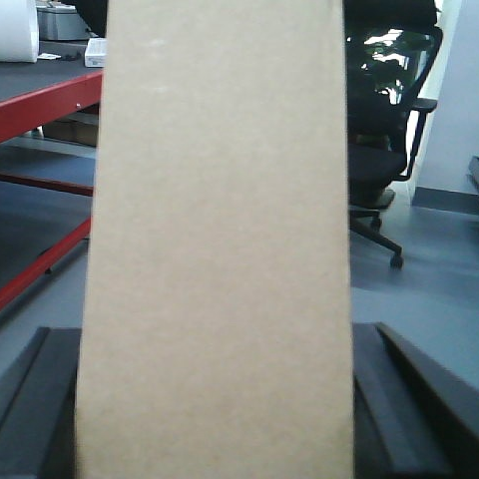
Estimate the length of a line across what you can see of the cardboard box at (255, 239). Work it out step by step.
Physical size ≈ 4.4 cm
Endpoints: (92, 239), (348, 239)
Size in the image = 348 − 92 = 256 px
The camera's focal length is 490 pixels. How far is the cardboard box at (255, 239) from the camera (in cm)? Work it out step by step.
Distance from the camera = focal length × physical size / size in the image = 490 × 4.4 / 256 = 8.4 cm
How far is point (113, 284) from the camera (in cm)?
8.3
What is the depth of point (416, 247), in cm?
225.0
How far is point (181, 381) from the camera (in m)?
0.081
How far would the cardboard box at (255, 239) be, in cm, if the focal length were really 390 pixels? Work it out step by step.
Distance from the camera = focal length × physical size / size in the image = 390 × 4.4 / 256 = 6.7 cm
